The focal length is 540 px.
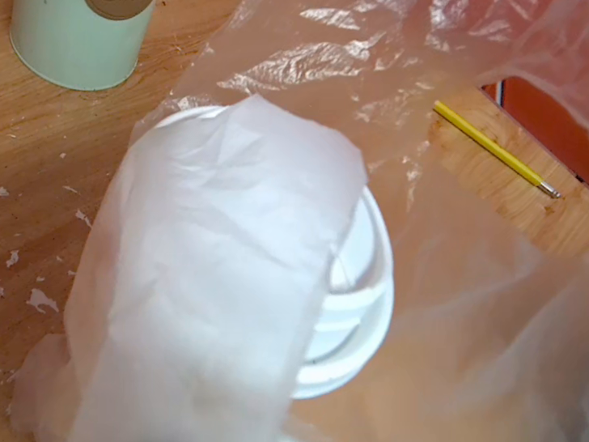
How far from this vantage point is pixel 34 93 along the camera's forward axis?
14.20 inches

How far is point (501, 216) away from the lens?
1.786ft

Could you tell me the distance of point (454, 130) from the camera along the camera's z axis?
594 mm

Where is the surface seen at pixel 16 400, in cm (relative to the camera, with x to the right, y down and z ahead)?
(-14.0, 8.7, 25.9)

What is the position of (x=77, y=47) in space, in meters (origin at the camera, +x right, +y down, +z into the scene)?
(-0.150, -0.114, 0.350)

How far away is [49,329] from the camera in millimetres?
286

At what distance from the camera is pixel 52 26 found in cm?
33.6

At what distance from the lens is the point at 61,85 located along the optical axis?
37.2cm

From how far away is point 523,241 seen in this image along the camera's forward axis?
1.764 ft

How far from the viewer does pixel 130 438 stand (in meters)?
0.088

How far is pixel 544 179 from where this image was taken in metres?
0.618
